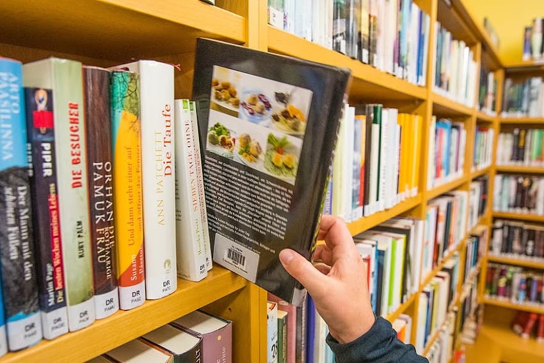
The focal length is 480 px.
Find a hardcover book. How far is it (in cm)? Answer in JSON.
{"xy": [264, 156], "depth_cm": 44.4}
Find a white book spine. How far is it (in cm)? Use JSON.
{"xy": [157, 176], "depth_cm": 42.4}
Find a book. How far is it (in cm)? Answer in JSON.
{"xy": [69, 181], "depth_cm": 36.4}
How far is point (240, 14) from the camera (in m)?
0.49
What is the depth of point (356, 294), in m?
0.50
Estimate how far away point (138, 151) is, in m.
0.41
